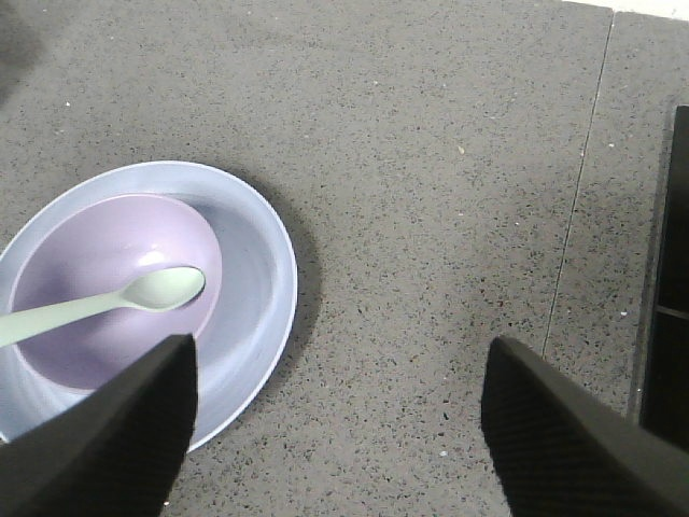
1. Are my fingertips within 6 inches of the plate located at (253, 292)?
No
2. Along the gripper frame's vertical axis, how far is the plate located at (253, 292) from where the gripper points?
Down: 3.7 inches
